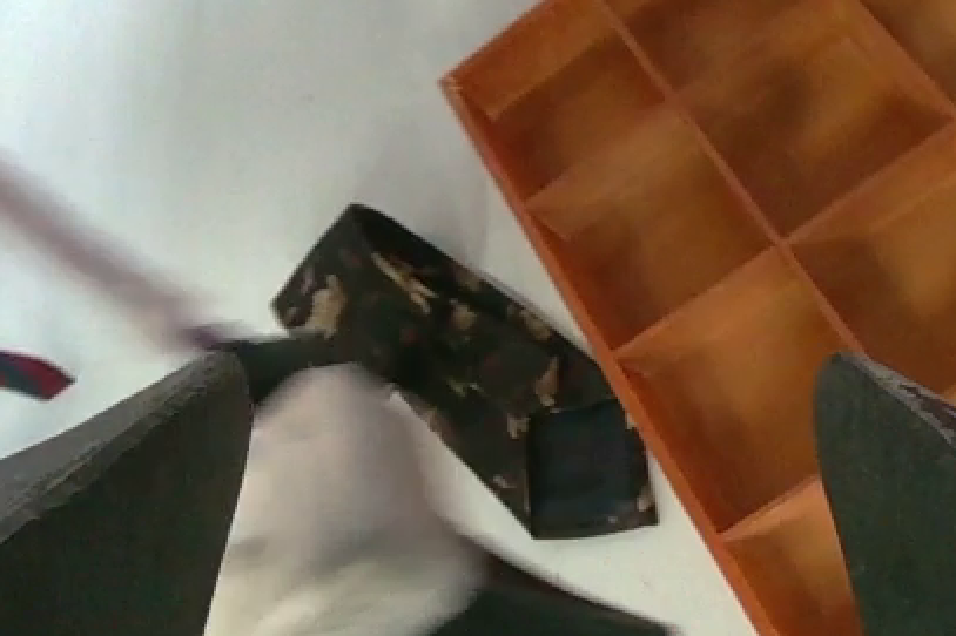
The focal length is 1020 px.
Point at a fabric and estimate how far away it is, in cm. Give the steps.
Position in the image: (496, 381)
Edge pixels: (318, 242), (652, 523)
Apparent size = sqrt((652 - 318)**2 + (523 - 242)**2) = 436 px
Real size ~ 20.0 cm
Distance from the camera = focal length * real size / apparent size = 1020 * 20.0 / 436 = 46.8 cm
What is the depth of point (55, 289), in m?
0.643
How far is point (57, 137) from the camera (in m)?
0.686
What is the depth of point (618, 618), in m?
0.281
